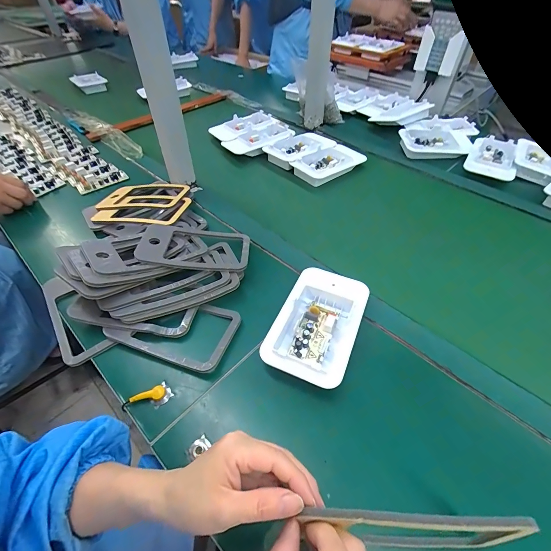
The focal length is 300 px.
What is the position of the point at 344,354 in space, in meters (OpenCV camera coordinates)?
(0.084, 0.096, 0.363)

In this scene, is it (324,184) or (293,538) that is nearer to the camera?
(293,538)

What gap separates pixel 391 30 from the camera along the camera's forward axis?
4.762 ft

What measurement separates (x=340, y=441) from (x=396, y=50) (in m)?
1.327

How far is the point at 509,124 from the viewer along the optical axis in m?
1.515

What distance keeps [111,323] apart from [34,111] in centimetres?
100.3

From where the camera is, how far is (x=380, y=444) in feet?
1.543

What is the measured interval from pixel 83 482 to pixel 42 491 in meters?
0.031

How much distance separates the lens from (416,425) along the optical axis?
46.5 cm

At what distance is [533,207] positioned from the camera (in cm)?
63.4

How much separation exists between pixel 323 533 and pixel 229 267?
1.108 feet

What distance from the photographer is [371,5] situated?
1.261 metres

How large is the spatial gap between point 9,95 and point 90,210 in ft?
3.252

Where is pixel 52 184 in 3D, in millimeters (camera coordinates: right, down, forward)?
(-502, -204, 676)

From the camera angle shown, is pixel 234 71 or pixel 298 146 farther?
pixel 234 71

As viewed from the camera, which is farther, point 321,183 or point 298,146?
point 298,146

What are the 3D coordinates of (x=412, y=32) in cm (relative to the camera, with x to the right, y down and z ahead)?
(64.2, -114.5, 141.3)

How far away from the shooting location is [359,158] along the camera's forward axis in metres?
0.733

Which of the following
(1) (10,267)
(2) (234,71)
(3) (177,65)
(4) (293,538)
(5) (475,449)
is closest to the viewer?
(4) (293,538)

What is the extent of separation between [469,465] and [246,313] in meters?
0.417

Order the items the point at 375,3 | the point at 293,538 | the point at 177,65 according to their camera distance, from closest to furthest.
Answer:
the point at 293,538
the point at 375,3
the point at 177,65

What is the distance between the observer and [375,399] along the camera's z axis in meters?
0.491

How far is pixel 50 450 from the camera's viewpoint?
0.906 feet
